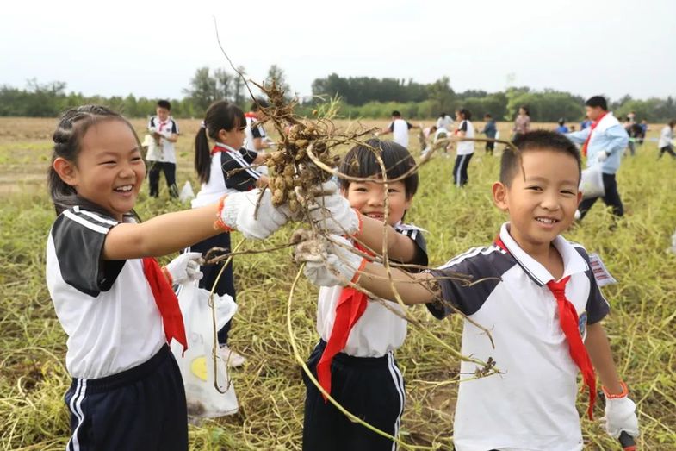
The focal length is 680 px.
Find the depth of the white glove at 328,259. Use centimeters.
Approximately 114.0 cm.

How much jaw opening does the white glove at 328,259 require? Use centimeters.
Approximately 8.9 cm.

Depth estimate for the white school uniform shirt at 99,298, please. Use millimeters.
Estimated at 1311 mm.

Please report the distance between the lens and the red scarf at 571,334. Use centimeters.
That's 129.0 cm.

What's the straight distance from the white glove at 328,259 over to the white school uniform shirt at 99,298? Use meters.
It's about 0.482 m.

